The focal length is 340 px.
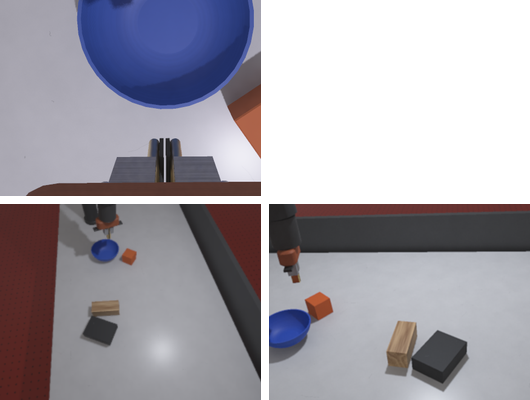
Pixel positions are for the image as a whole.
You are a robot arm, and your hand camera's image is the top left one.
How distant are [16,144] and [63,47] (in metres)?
0.107

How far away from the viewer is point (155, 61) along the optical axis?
0.300 meters

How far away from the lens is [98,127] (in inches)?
12.88

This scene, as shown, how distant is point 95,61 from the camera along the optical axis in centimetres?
27.3

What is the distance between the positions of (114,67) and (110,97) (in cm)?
4.1

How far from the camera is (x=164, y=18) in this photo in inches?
11.51

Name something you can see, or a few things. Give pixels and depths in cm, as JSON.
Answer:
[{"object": "bowl", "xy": [165, 30], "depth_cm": 29.4}]

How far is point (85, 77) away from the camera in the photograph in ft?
1.047

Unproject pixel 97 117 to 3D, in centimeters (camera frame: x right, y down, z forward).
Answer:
(-3.0, 1.8, 32.5)

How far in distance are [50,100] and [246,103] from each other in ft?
0.587

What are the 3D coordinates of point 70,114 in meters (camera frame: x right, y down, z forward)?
(-0.056, 0.015, 0.329)

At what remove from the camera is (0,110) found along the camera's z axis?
13.38 inches

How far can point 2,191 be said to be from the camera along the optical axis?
1.175ft

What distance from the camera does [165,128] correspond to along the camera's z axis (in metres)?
0.317
